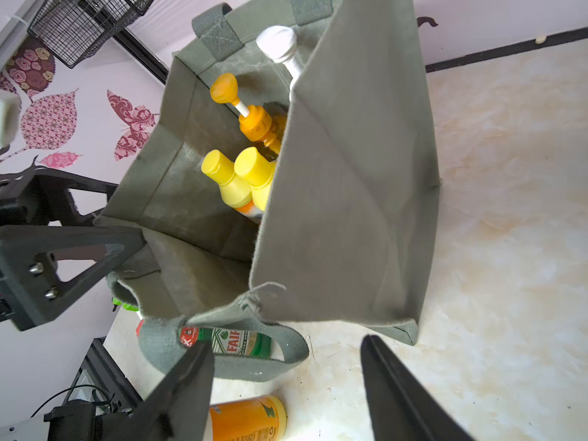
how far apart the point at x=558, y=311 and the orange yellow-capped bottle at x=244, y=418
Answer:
Just about 34.8 cm.
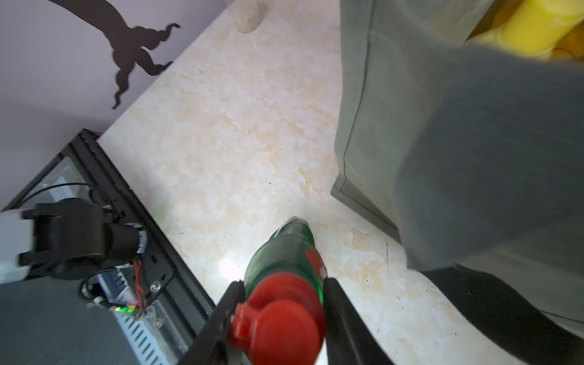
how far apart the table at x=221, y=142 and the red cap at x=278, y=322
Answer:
Just about 37.5 cm.
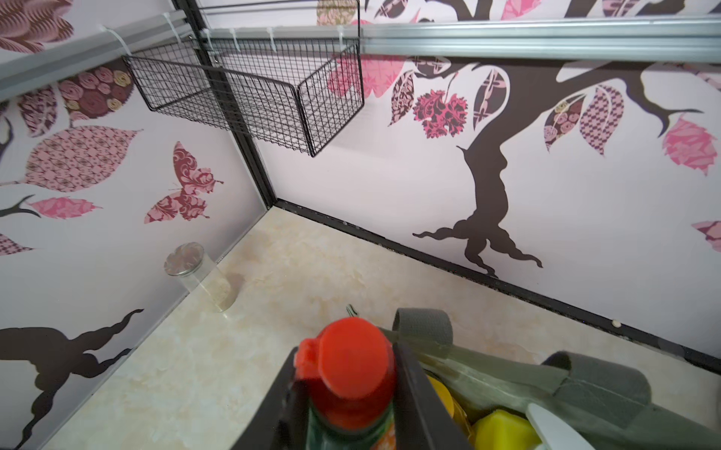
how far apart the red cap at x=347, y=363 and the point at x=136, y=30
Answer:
Just about 58.7 cm.
